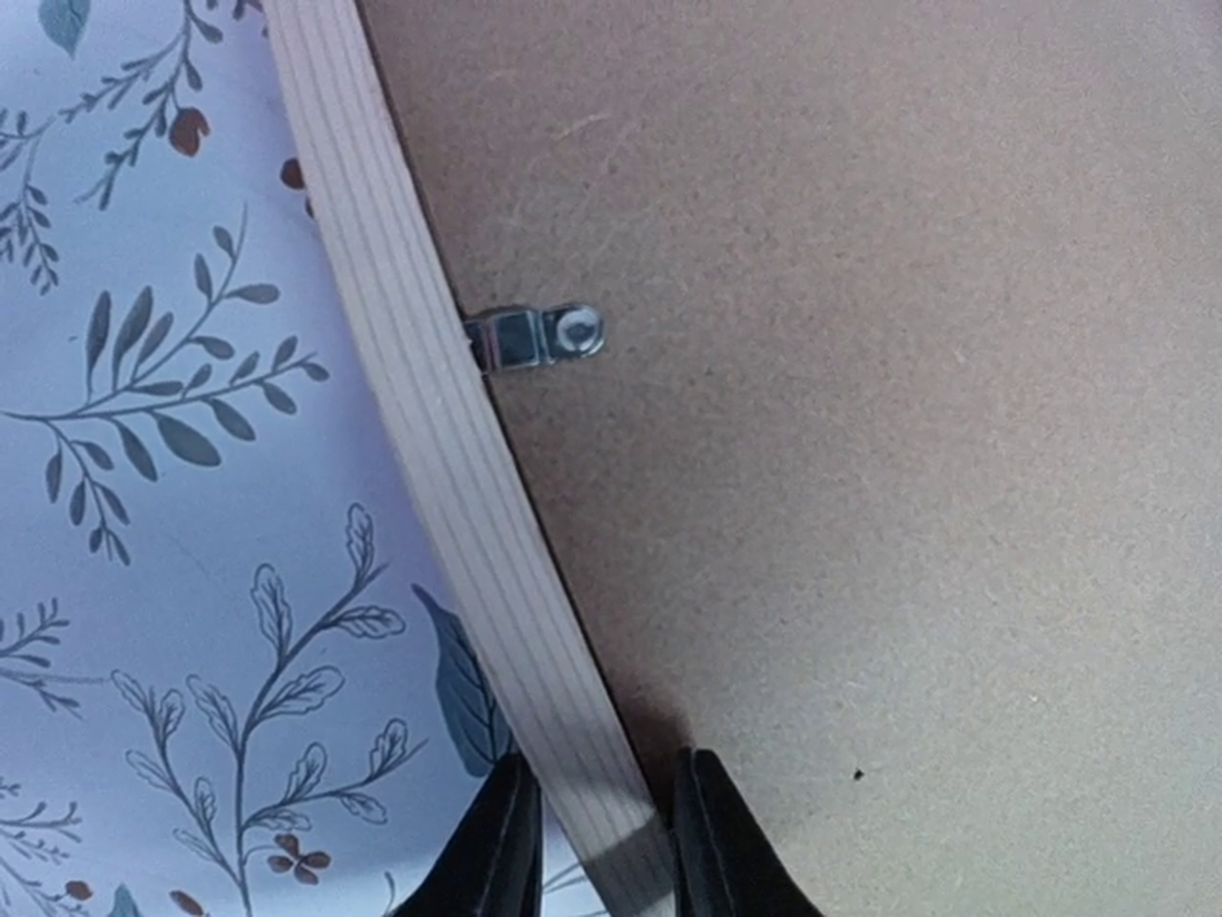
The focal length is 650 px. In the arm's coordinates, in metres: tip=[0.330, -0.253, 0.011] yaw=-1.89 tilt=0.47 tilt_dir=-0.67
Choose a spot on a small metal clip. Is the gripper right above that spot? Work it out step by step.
Small metal clip: pixel (520, 335)
Where the gripper would land: (607, 779)
Gap right in the image: about -0.012 m
Gap up in the image: about 0.069 m
Image right, in the arm's axes = (cos(yaw), sin(yaw)) = (cos(-1.89), sin(-1.89)) = (-0.314, -0.949)
Image up, in the arm's axes = (-sin(yaw), cos(yaw)) = (0.949, -0.314)
Move = gap right * image right + gap up * image up = -0.012 * (-0.314, -0.949) + 0.069 * (0.949, -0.314) = (0.069, -0.010) m
Goal = tip + move = (0.330, -0.253) + (0.069, -0.010) = (0.399, -0.263) m
Length of the move = sqrt(0.069^2 + (-0.010)^2) = 0.070 m
Lined up (within 0.02 m)? 0.070 >= 0.02, so no
